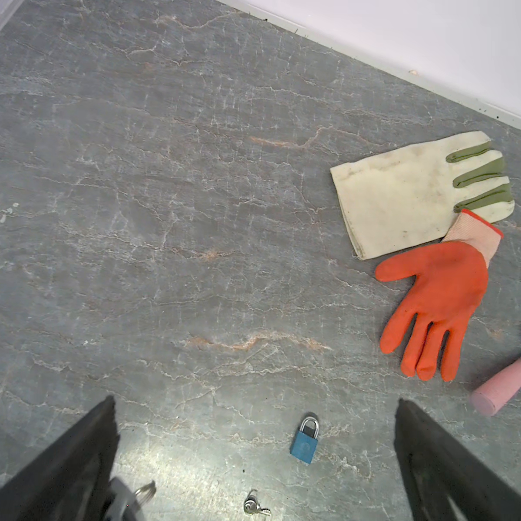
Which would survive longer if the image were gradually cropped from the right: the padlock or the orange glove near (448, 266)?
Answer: the padlock
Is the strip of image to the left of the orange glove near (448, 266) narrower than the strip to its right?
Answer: no
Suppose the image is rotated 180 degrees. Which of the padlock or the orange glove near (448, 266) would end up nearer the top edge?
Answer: the padlock
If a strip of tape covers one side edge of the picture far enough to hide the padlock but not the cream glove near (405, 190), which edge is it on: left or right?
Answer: left
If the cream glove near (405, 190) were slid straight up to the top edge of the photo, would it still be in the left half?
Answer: no
